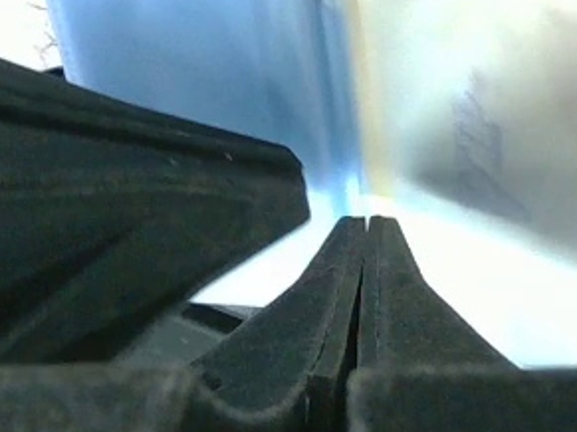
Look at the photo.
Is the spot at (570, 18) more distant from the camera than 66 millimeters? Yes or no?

yes

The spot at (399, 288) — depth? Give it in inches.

4.1

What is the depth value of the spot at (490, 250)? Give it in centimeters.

16.3

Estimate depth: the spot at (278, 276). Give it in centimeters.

20.9

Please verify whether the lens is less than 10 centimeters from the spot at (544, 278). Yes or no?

no

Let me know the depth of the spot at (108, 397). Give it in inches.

1.4

